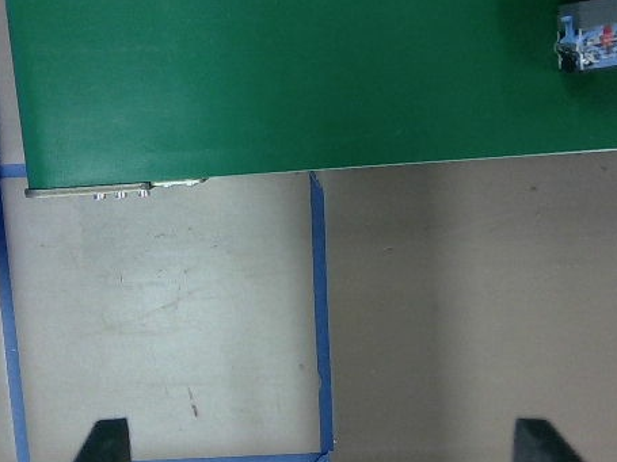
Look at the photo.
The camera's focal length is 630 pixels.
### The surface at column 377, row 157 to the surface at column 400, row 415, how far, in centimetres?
21.9 centimetres

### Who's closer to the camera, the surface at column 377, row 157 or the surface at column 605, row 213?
The surface at column 377, row 157

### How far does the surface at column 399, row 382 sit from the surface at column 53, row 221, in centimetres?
29.1 centimetres

